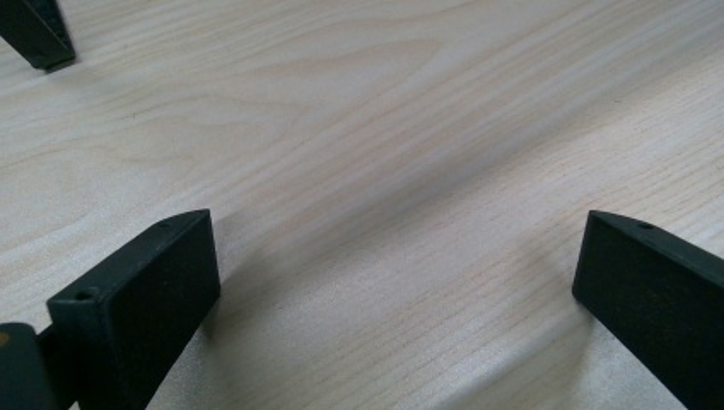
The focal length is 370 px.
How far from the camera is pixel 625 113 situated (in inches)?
8.03

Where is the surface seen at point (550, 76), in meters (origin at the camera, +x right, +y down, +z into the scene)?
(0.112, -0.077, 0.218)

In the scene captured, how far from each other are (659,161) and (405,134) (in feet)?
0.430

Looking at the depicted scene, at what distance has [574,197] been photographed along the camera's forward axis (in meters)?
0.179

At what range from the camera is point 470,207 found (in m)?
0.176

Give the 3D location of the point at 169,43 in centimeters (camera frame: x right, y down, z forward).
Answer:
(-11.8, -10.0, 22.6)

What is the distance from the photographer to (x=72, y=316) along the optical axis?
7.0 cm

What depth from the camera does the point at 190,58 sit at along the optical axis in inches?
8.67

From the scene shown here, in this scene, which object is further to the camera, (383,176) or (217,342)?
(383,176)

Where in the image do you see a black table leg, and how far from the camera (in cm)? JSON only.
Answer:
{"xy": [35, 35], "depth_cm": 19.7}

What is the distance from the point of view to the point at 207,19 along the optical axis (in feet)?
0.781

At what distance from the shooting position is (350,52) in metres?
0.226

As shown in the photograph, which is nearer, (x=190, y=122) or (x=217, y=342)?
(x=217, y=342)

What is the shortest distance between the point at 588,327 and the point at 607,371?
0.056 feet

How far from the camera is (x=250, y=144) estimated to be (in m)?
0.191

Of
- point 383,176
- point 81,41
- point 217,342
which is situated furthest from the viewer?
point 81,41

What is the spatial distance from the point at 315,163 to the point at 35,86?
171 mm

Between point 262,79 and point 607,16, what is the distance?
9.18 inches
